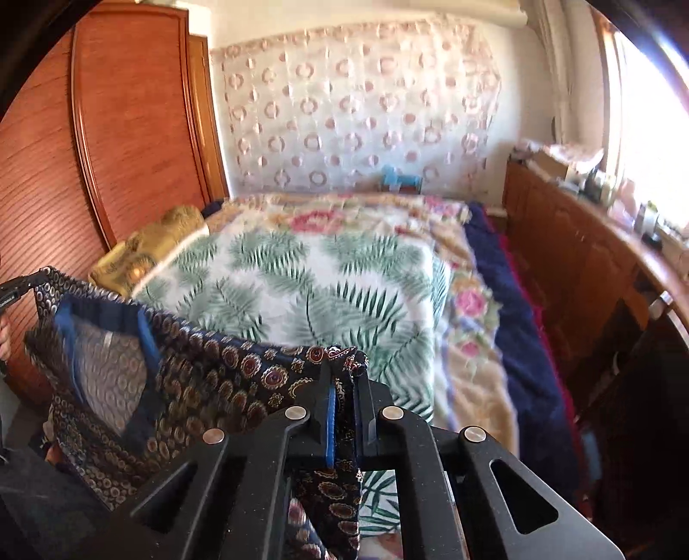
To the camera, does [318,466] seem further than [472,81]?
No

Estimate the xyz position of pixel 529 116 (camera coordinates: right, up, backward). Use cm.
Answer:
(135.9, 129.6, -128.2)

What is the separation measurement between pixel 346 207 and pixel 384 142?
84.8cm

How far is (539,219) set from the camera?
122.4 cm

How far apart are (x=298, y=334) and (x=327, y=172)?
1905 mm

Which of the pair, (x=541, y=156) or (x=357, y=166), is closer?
(x=541, y=156)

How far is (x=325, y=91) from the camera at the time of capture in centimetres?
154.6

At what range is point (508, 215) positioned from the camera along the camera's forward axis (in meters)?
1.671

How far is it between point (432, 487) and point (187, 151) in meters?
1.520

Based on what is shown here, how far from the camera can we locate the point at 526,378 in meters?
0.505

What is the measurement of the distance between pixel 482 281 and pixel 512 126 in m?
1.516

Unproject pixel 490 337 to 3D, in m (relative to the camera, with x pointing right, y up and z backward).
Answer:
(0.388, -0.115, -0.627)

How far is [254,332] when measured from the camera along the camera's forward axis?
0.347 m

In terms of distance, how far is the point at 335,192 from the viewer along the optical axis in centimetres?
205.4

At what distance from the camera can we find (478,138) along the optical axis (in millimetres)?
1509

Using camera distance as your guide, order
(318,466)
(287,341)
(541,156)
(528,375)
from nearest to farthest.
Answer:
(318,466) → (287,341) → (528,375) → (541,156)

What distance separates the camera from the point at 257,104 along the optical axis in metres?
1.657
